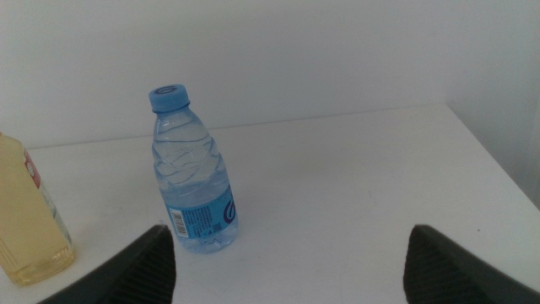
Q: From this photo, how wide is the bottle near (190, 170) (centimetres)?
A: 6.1 centimetres.
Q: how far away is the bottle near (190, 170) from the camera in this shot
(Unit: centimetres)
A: 34.0 centimetres.
